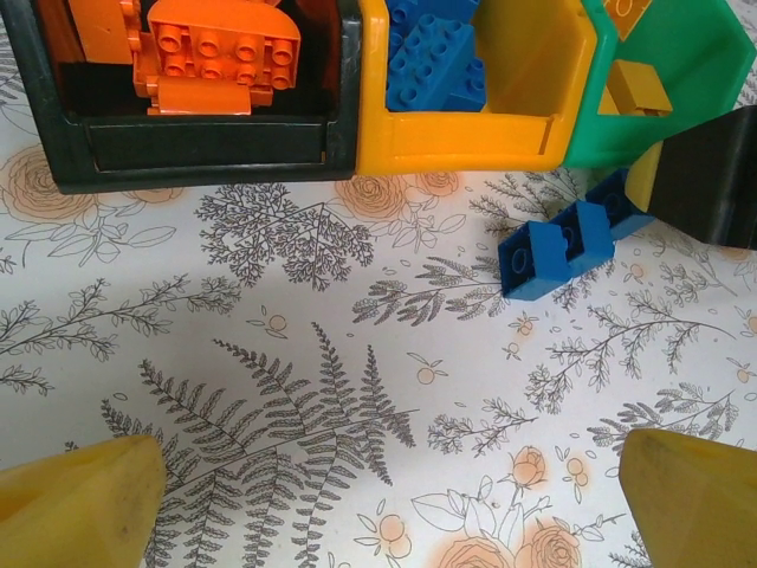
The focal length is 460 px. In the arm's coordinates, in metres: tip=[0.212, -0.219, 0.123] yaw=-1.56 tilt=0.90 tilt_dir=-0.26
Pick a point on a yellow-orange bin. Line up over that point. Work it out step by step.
Yellow-orange bin: pixel (535, 44)
Where the gripper would land: (305, 469)
Offset right in the image ≈ 0.103 m
Offset up in the image ≈ 0.213 m
Image right, in the arm's axes = (cos(yaw), sin(yaw)) = (cos(-1.56), sin(-1.56)) = (0.011, -1.000)
Image up, in the arm's axes = (-sin(yaw), cos(yaw)) = (1.000, 0.011)
Move = offset right · image right + offset up · image up = 0.103 · (0.011, -1.000) + 0.213 · (1.000, 0.011) = (0.214, -0.101) m
New position = tip + move = (0.212, -0.219) + (0.214, -0.101) = (0.426, -0.320) m
Length of the move = √(0.214² + (-0.101)²) = 0.237 m
Lined up before moving (within 0.02 m)? 0.237 ≥ 0.02, so no
